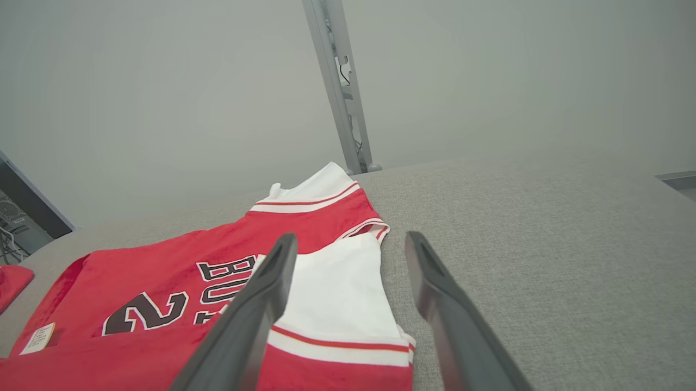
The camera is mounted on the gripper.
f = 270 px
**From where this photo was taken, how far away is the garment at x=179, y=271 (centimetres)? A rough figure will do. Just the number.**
29

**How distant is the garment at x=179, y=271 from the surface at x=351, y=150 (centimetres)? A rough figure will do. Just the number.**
48

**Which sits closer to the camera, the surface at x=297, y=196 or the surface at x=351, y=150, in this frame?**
surface at x=297, y=196

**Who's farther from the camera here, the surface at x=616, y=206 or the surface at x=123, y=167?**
surface at x=123, y=167

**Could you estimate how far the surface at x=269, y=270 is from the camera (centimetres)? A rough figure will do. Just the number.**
9

